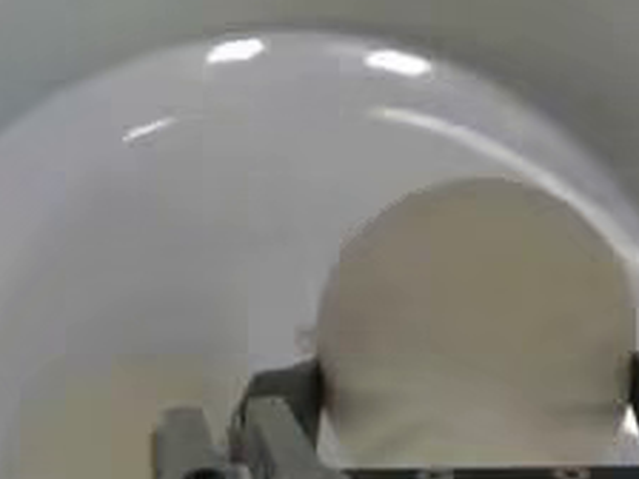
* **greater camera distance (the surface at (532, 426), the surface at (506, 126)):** The surface at (506, 126)
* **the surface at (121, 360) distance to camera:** 35 cm
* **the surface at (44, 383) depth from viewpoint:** 35 cm
